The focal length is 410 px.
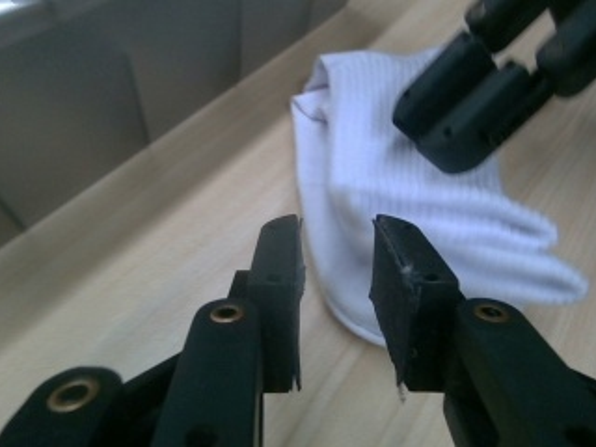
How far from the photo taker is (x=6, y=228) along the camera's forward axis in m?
0.141

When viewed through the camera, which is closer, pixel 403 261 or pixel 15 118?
pixel 403 261

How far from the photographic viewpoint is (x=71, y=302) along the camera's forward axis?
0.139 m

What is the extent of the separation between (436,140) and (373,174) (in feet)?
0.076

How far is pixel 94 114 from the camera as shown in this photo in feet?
0.466

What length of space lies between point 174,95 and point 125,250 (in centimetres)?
6.8

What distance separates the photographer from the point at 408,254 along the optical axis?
0.264ft

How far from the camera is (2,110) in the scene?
0.374ft

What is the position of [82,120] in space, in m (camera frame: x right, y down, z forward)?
(-0.075, -0.036, 0.139)

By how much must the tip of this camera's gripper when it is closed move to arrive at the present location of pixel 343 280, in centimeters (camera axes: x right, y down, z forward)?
(0.6, 1.1, 2.2)

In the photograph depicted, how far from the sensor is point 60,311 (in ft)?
0.448

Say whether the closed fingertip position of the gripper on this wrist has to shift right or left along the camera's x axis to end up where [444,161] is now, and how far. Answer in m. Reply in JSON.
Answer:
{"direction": "right", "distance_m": 0.036}

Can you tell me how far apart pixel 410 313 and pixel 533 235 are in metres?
0.075

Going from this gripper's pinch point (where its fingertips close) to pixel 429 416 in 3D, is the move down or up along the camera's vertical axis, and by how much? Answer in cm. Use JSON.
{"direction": "down", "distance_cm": 5.5}

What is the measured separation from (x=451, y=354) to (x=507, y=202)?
70 mm

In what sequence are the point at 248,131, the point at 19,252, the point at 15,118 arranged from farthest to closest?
1. the point at 248,131
2. the point at 19,252
3. the point at 15,118

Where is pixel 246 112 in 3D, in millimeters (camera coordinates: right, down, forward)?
(-25, -54, 197)

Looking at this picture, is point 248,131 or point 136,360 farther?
point 248,131

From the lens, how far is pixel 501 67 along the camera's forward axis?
125 mm

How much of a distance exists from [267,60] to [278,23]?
2.1 cm

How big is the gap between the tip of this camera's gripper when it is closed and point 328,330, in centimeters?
4.0

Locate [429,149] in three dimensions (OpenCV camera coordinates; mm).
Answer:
(41, -23, 127)

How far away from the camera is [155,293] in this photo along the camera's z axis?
143 millimetres

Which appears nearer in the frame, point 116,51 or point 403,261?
point 403,261

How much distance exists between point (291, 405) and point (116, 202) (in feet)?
0.338

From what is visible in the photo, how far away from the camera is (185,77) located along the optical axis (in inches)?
6.69

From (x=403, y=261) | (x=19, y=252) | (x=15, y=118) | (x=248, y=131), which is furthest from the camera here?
(x=248, y=131)
